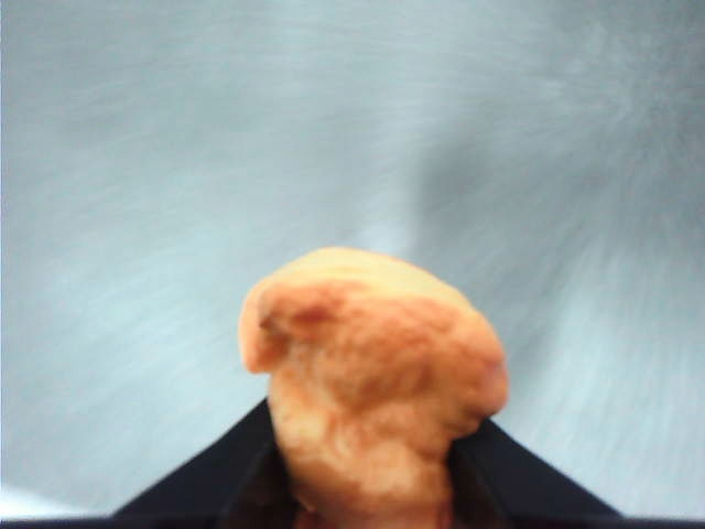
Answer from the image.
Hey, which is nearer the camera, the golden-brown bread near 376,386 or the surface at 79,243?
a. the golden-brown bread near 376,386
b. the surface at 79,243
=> a
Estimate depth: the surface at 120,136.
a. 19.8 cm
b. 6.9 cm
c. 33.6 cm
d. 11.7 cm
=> a
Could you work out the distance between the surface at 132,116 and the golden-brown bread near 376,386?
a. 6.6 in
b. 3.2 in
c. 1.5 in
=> a
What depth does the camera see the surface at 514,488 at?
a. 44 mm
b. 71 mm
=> b
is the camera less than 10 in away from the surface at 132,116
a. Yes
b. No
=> a
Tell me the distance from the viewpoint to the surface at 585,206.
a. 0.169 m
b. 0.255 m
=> a
